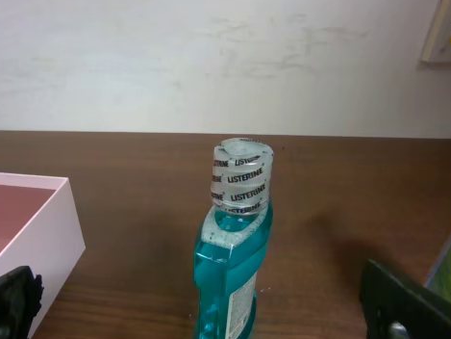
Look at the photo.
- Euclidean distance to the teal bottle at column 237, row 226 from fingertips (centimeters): 8.2
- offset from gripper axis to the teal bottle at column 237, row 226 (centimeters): right: 2.8, down: 2.9
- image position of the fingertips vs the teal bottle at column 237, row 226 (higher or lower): lower
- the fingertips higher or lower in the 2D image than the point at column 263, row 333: higher
